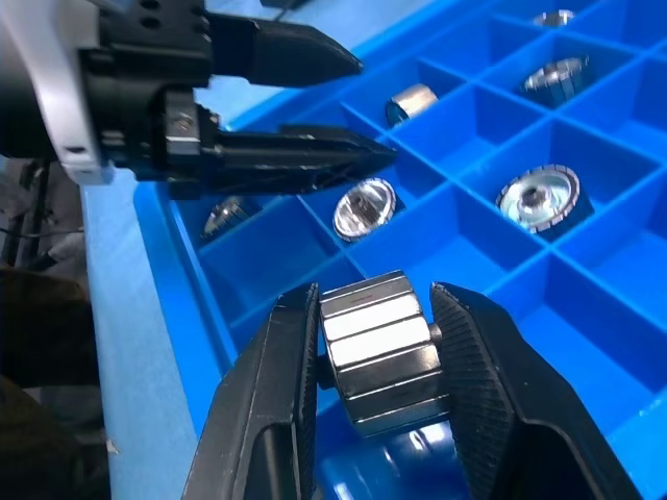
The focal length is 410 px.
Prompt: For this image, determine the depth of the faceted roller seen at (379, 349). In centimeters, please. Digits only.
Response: 8.8

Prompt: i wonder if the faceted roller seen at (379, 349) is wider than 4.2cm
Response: no

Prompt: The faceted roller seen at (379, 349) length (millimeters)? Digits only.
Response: 35

